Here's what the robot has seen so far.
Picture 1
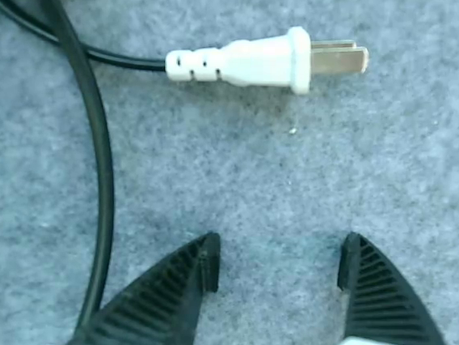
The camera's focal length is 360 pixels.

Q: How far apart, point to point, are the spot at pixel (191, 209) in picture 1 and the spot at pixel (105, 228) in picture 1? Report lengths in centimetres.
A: ~3 centimetres
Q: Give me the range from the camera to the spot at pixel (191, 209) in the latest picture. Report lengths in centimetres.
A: ~13 centimetres
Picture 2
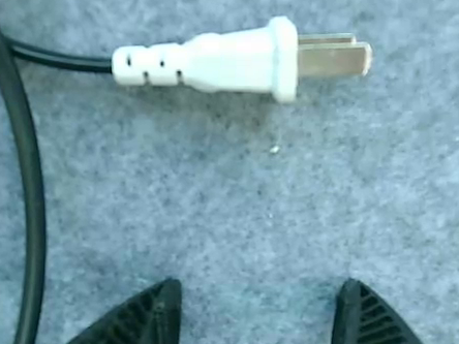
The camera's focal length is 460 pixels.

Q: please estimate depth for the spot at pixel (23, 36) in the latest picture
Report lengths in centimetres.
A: ~12 centimetres
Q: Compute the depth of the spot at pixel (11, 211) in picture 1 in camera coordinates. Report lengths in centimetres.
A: ~13 centimetres
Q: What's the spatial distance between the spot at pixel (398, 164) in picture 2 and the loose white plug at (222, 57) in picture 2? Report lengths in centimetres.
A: ~6 centimetres
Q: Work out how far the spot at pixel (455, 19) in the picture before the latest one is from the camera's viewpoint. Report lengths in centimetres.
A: ~12 centimetres
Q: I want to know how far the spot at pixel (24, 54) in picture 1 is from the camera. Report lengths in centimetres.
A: ~12 centimetres
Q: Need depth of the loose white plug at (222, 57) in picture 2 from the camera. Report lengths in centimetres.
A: ~11 centimetres
